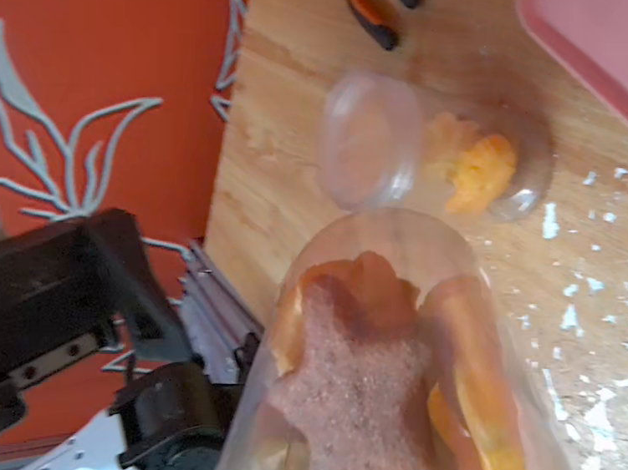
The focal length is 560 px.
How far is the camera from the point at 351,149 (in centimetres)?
28.2

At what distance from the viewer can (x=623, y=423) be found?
26.6 cm

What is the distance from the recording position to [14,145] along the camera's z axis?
67.2 centimetres

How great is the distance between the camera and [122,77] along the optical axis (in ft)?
2.28

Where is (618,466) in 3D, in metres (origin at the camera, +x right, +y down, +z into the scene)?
(0.160, 0.113, 0.267)

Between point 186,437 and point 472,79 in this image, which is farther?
point 186,437

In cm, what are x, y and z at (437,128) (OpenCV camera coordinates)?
(6.6, -5.1, 28.8)

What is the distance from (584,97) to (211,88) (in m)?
0.53

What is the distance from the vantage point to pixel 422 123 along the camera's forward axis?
0.866 feet

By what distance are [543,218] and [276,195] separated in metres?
0.33

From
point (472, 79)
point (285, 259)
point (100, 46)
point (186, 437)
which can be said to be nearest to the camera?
point (472, 79)

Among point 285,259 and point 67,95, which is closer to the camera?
point 285,259

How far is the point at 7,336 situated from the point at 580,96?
30.7cm

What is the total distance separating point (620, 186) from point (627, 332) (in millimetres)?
72

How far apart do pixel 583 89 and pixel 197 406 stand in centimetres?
37.6

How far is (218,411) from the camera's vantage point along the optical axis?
0.51 metres

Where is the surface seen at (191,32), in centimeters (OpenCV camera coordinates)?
(-13.6, -22.0, 71.0)

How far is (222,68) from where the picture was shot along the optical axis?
74.0 centimetres

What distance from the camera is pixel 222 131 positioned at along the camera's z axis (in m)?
0.77

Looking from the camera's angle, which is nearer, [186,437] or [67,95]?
[186,437]

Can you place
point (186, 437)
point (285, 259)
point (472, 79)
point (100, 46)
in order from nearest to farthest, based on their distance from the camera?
point (472, 79)
point (186, 437)
point (285, 259)
point (100, 46)

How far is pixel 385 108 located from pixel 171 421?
320 millimetres

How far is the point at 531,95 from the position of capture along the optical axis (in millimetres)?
332
